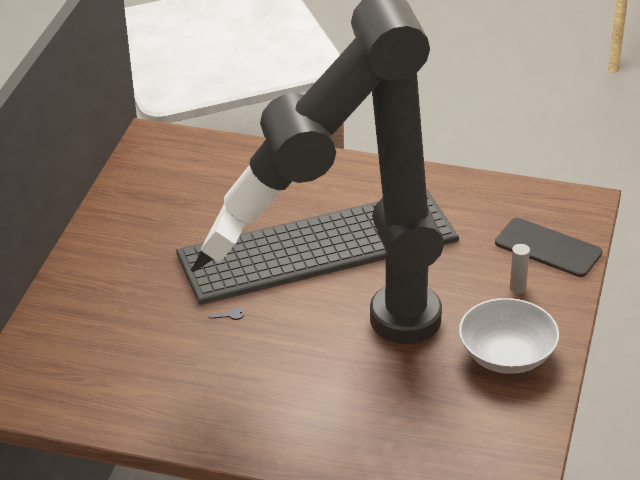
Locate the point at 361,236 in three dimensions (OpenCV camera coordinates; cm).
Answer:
(6.6, -0.6, 253.6)

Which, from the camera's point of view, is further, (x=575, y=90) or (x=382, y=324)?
(x=575, y=90)

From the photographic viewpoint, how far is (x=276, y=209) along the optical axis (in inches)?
103.15

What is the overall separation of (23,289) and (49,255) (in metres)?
0.098

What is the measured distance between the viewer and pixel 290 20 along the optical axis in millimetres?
3383

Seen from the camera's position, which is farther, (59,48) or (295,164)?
(59,48)

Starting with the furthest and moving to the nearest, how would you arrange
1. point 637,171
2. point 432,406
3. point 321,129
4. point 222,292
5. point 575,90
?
point 575,90 > point 637,171 > point 222,292 > point 432,406 > point 321,129

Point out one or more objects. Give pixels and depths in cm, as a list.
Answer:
- cylinder (519, 268): 241.7 cm
- key (231, 314): 242.0 cm

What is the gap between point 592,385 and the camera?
3173mm

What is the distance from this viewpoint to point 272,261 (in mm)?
2492

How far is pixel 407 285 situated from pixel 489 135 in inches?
61.82

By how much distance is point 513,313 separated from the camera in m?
2.373

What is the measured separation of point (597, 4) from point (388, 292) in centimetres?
215.8

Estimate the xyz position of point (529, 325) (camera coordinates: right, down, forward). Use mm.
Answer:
(313, 128, 2365)

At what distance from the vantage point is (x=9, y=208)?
236.1cm

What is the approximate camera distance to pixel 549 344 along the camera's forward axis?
2323mm

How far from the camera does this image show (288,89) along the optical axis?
3200 millimetres

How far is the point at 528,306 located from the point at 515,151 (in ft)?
4.782
